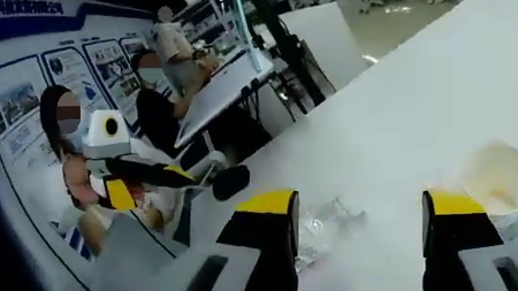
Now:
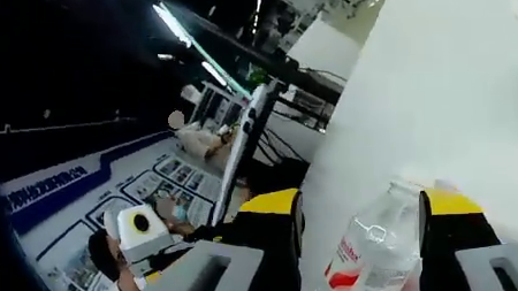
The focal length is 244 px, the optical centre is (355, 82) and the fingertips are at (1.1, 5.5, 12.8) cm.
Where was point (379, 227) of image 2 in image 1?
[318, 221]
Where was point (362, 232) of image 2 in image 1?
[305, 220]
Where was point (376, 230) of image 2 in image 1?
[316, 224]
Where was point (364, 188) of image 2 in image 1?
[310, 185]
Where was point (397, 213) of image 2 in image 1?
[331, 218]
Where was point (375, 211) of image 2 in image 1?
[315, 209]
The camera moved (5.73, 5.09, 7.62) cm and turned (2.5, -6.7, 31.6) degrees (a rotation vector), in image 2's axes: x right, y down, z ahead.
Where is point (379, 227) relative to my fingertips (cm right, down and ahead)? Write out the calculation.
Same point in image 1: (318, 221)
Lens distortion: too large to triangulate
Depth by eye ≈ 14.5 cm
Right of the camera ≈ 1.6 cm
Down from the camera ≈ 10.0 cm
Offset = (right, down, depth) − fingertips = (1.6, 10.0, 14.5) − (1.1, 5.5, 12.8) = (0.5, 4.5, 1.7) cm
Between the fingers? no
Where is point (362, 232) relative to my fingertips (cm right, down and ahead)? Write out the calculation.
Same point in image 1: (305, 220)
Lens distortion: too large to triangulate
Depth by eye ≈ 14.7 cm
Right of the camera ≈ 0.4 cm
Down from the camera ≈ 10.6 cm
Offset = (right, down, depth) − fingertips = (0.4, 10.6, 14.7) − (1.1, 5.5, 12.8) = (-0.7, 5.1, 1.9) cm
Between the fingers? no
